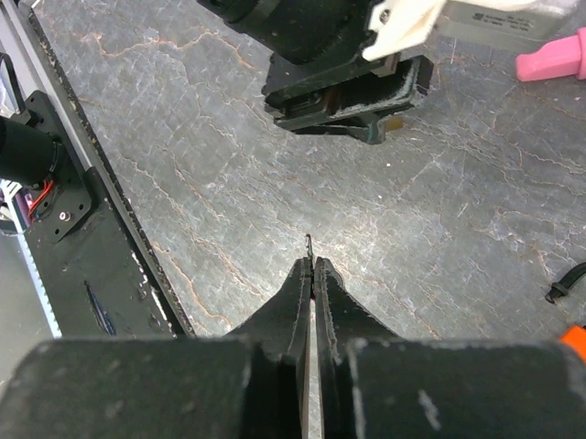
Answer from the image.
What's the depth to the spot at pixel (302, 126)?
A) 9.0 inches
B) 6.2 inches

A) 9.0 inches

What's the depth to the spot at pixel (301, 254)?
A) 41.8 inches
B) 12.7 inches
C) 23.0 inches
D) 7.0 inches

B) 12.7 inches

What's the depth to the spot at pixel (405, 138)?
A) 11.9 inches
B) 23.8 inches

A) 11.9 inches

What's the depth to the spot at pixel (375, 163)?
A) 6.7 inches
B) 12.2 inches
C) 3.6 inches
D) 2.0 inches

B) 12.2 inches

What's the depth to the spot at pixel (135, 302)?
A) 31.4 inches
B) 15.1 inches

B) 15.1 inches

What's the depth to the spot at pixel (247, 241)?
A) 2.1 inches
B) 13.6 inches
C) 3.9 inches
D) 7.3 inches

B) 13.6 inches

